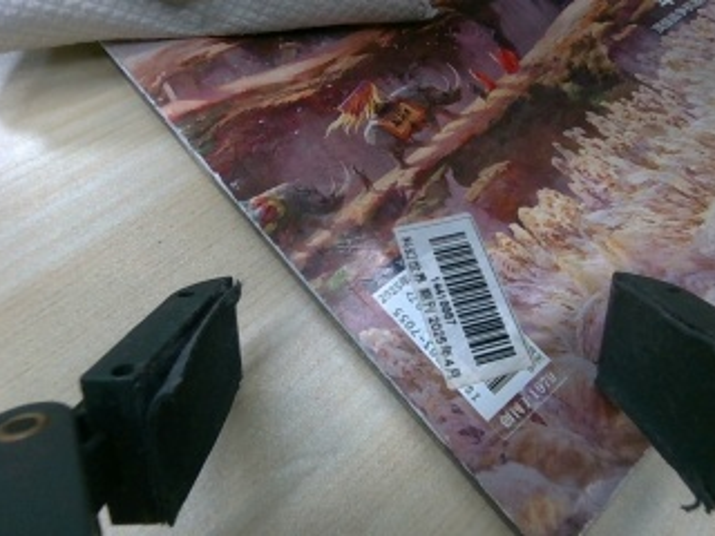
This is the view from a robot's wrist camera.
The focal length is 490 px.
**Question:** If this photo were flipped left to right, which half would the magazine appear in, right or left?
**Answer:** left

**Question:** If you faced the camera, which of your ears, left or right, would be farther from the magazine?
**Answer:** right

